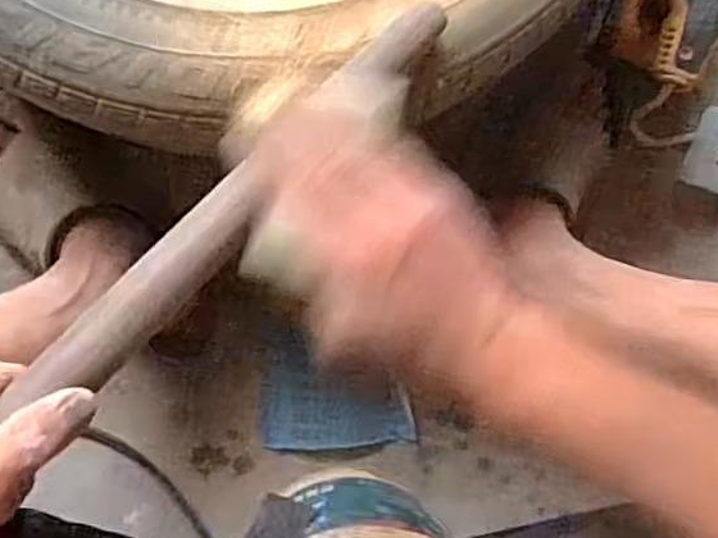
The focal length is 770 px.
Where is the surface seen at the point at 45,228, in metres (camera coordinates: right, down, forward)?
(-0.229, -0.031, 0.573)

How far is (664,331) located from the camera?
0.514 meters

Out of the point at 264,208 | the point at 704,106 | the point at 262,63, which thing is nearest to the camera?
the point at 264,208

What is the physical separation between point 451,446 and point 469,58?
0.372 m

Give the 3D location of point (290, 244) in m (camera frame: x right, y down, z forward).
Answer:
(-0.031, -0.013, 0.361)

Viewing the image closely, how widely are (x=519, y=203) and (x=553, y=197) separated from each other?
26 millimetres

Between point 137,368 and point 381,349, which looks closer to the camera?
point 381,349

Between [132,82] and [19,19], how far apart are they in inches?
2.76

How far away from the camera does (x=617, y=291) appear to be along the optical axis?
538mm

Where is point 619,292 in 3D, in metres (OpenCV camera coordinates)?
(0.182, 0.015, 0.536)

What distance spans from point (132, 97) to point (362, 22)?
0.470 feet

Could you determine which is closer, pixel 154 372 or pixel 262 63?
pixel 262 63

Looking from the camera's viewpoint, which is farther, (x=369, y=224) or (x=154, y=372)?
(x=154, y=372)

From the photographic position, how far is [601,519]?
418mm

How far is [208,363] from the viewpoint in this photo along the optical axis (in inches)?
26.85

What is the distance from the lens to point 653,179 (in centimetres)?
66.7

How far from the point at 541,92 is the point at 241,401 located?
0.369 meters

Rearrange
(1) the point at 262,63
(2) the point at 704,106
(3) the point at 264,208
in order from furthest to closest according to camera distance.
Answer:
(2) the point at 704,106, (1) the point at 262,63, (3) the point at 264,208

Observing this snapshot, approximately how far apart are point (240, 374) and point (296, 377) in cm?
4.9

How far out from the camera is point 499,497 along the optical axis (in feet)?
2.311

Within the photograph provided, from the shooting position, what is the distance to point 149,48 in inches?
17.42

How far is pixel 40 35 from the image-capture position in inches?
17.20

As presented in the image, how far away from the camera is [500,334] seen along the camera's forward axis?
36.5cm
